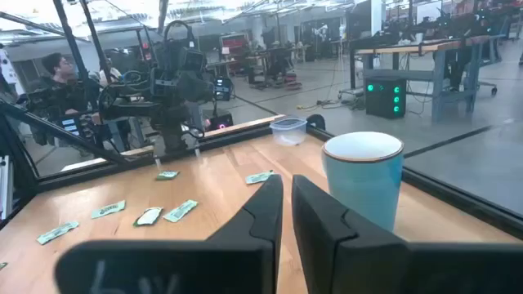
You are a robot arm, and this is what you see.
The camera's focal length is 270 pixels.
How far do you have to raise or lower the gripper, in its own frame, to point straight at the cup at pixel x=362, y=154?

Down 0.06 m.

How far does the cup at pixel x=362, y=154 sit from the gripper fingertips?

0.22 m.

